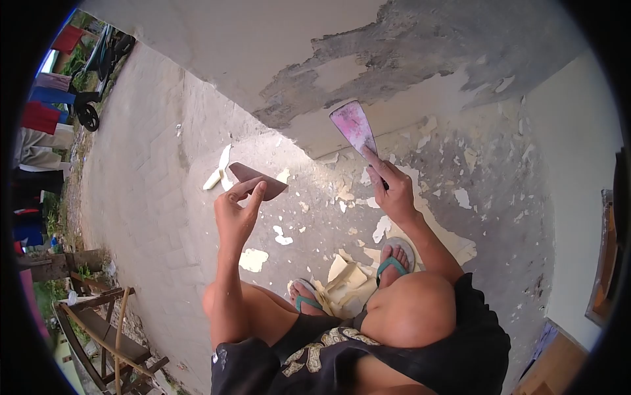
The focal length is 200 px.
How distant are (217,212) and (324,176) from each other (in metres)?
0.373

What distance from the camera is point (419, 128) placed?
0.512m

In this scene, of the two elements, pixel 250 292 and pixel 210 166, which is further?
pixel 210 166

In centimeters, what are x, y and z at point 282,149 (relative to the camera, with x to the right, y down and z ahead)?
(-13.1, -16.7, 66.9)

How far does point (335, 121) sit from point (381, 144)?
31.6cm

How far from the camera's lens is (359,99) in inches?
11.60

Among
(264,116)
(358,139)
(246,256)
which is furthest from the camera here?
(246,256)

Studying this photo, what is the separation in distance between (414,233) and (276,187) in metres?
0.273

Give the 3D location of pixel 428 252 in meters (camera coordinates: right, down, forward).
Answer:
(0.196, 0.098, 0.323)

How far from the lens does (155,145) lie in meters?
0.924

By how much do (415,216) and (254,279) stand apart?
609 millimetres

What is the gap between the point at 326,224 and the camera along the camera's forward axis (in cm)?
61.3

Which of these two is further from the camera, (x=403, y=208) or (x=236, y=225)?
(x=403, y=208)

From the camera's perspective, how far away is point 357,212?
592mm

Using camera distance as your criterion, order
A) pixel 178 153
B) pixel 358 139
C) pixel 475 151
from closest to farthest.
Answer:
pixel 358 139 → pixel 475 151 → pixel 178 153

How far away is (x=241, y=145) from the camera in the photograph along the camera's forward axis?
742 millimetres

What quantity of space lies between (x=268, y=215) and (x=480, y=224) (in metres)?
0.696

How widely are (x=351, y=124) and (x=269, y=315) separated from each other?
373 mm

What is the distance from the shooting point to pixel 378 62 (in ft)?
0.663

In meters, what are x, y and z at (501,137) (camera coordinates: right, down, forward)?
(0.602, -0.205, 0.445)

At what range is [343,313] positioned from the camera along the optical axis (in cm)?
55.7

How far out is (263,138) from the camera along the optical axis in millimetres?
718

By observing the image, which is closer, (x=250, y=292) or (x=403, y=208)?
(x=403, y=208)
